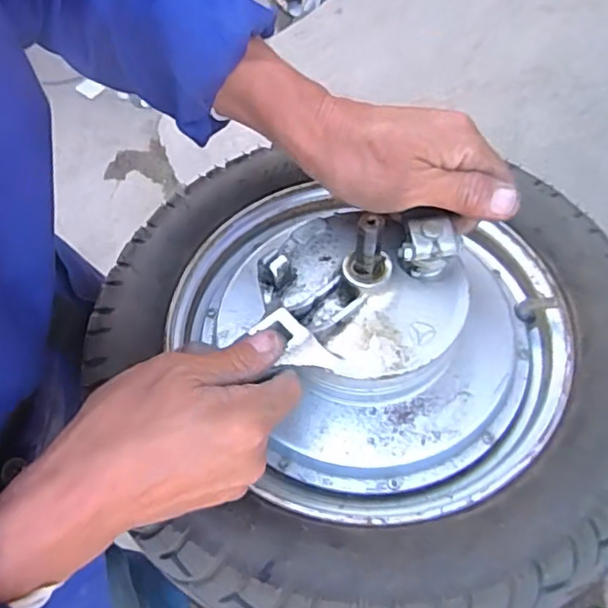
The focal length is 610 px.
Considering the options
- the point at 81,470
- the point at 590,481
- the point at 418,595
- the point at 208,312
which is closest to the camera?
the point at 81,470

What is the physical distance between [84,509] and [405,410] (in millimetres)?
201

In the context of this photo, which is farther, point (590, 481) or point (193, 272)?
point (193, 272)

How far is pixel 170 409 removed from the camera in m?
0.279

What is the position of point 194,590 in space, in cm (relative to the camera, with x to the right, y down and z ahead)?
(-6.3, 16.4, 33.6)

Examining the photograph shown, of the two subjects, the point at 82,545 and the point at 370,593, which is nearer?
the point at 82,545

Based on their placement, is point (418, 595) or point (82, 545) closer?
point (82, 545)

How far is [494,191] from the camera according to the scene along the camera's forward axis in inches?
14.24

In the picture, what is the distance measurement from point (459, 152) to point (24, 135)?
0.773 ft

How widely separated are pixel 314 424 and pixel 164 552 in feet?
0.384

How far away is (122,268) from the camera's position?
0.446 metres

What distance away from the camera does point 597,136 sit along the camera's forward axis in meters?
1.566

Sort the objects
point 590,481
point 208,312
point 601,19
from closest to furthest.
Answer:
1. point 590,481
2. point 208,312
3. point 601,19

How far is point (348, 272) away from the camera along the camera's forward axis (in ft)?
1.208

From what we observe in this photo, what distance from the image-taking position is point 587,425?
1.212 feet

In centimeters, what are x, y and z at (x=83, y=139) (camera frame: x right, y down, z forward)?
(-69.8, -51.7, 193.8)

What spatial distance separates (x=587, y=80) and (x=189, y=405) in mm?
1644

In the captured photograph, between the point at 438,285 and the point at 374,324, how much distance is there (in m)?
0.050

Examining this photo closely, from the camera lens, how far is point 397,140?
359 mm

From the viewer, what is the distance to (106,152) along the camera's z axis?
193.4 cm

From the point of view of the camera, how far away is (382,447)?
369mm

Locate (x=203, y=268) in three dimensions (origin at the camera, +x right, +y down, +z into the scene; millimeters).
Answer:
(-76, -27, 460)

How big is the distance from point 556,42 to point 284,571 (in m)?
1.694
